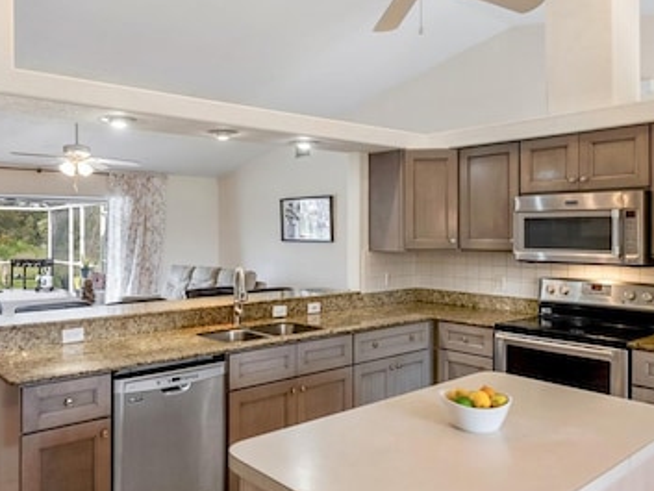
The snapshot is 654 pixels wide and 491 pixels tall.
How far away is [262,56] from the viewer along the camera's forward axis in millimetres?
5045

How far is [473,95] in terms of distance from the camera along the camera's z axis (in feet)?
19.4

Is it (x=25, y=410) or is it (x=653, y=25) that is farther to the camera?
(x=653, y=25)

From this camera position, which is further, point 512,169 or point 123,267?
point 123,267

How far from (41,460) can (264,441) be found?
1.18 meters

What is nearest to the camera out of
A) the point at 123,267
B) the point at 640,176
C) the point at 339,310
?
the point at 640,176

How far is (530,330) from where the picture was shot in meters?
3.61

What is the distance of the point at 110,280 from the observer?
8.33 metres

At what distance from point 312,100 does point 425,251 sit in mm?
2455

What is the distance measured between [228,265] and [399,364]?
5.89 meters

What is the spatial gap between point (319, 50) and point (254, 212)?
3881 millimetres

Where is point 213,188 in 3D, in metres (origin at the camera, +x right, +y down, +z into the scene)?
(-1.84, -0.91, 9.48)

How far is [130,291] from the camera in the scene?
8395 millimetres

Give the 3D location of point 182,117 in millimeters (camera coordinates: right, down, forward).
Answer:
(-691, -599, 2806)

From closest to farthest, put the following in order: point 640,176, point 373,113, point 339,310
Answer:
point 640,176
point 339,310
point 373,113

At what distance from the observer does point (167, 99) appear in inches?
108

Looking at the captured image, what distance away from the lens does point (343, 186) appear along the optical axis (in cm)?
752

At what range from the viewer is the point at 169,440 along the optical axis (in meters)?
2.58

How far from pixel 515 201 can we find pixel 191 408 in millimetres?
2442

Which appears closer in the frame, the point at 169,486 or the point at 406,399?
the point at 406,399

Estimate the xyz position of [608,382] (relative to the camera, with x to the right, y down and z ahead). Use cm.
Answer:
(148, 74, 323)

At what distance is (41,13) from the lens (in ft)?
12.2

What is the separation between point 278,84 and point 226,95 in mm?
503
